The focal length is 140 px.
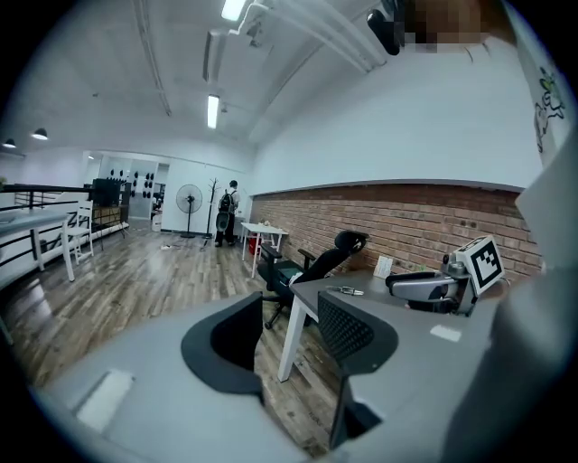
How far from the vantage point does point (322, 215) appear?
151.5 centimetres

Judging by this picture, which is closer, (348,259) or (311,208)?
(348,259)

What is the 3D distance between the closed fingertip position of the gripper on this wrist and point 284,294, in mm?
1044

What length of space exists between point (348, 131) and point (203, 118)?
3.653m

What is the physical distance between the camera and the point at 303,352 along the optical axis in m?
0.854

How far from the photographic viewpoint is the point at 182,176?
2.877 metres

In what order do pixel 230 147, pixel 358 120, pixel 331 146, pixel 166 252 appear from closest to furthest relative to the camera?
1. pixel 358 120
2. pixel 331 146
3. pixel 166 252
4. pixel 230 147

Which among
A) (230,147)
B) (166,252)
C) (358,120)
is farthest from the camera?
(230,147)

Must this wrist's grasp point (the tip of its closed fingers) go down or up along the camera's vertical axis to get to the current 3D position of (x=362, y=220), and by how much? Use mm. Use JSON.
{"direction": "up", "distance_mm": 133}

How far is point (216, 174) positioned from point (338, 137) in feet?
10.872

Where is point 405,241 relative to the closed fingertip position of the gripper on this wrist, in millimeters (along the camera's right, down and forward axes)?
(802, 36, 690)

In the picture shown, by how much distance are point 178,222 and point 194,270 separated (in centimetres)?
221.0

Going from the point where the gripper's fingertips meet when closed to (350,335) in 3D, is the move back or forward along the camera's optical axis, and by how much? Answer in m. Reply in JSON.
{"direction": "back", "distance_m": 0.049}

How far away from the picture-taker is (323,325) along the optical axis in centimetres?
8.6

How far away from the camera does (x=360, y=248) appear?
2.847 ft

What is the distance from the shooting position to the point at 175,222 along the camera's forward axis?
2.993 metres

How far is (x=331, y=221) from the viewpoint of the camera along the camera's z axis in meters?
1.401

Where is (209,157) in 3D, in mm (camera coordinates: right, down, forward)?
(-2166, -1925, 3120)

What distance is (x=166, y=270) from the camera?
1.460 meters

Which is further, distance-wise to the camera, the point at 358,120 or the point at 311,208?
the point at 311,208

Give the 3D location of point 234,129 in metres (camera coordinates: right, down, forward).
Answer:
(-1.452, -2.577, 2.929)

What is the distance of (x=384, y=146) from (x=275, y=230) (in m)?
1.755

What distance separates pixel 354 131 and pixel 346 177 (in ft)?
1.524

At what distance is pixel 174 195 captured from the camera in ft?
9.400

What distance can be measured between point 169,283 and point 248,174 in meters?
3.345

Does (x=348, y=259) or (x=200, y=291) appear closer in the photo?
(x=348, y=259)

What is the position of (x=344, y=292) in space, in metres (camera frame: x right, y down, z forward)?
(0.224, 0.263, 0.517)
